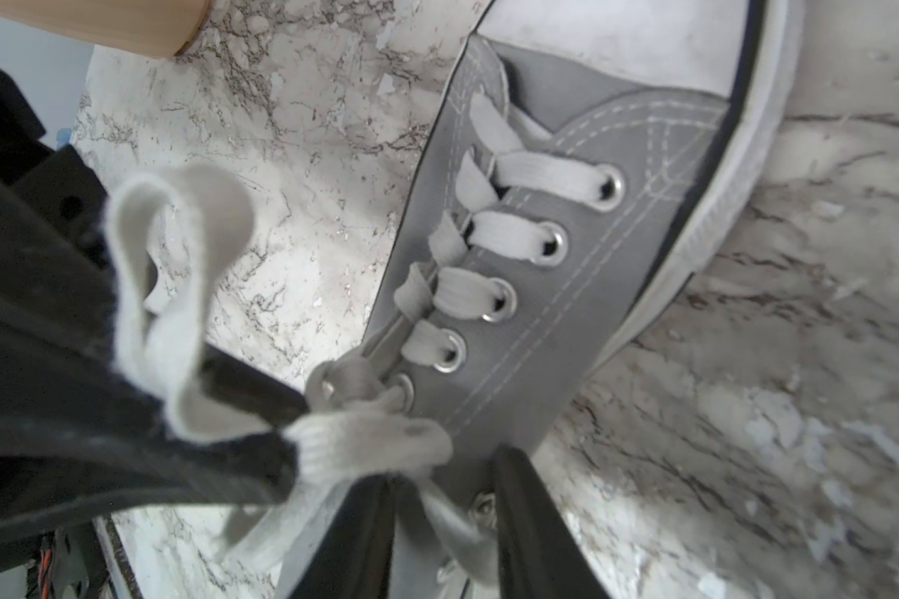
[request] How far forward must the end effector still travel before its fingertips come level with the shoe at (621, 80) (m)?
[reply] 0.033 meters ahead.
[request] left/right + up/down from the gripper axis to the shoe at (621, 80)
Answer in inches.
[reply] Move the gripper 1.6 inches to the right and 3.0 inches up.
